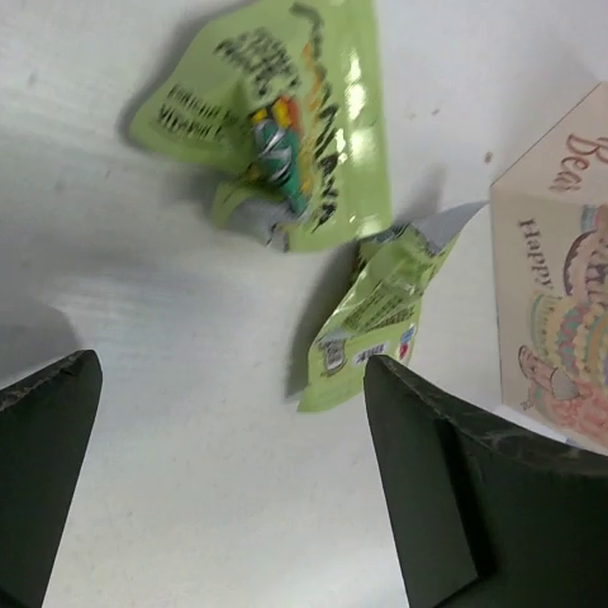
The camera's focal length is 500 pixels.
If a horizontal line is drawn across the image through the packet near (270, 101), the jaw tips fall below it.
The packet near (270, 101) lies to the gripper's right.
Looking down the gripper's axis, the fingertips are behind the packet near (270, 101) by 5cm.
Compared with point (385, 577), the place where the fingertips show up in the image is higher.
